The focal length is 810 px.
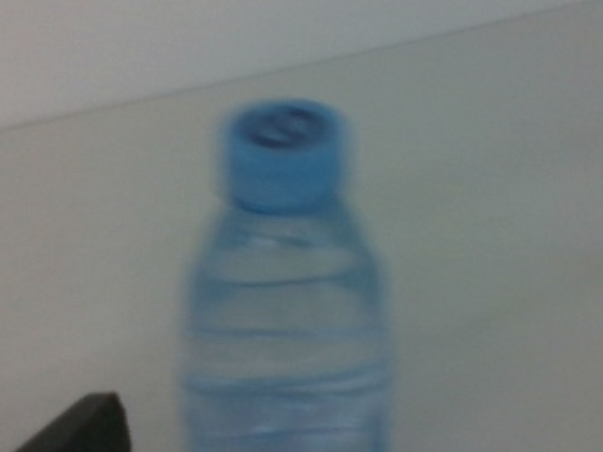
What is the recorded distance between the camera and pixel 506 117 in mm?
520

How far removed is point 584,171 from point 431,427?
8.56 inches

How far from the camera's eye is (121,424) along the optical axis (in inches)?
4.39

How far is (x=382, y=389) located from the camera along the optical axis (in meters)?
0.333

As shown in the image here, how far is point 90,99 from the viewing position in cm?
54.5

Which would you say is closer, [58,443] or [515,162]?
[58,443]

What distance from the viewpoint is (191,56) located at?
0.554 metres

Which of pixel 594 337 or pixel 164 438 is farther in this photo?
pixel 594 337

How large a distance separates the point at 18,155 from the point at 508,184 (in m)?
0.285

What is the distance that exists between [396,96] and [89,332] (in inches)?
10.69

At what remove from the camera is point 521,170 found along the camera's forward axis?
1.538 feet

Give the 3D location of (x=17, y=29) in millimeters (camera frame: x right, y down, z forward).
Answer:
(-167, -116, 499)

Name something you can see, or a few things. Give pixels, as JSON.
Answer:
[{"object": "bottle", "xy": [287, 343]}]

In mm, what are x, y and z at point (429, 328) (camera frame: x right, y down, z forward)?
(58, 46, 364)

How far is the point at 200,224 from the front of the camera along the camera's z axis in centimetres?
43.5

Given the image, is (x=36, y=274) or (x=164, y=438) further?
(x=36, y=274)

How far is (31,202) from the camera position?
45.4 centimetres

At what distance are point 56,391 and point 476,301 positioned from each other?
0.616 feet
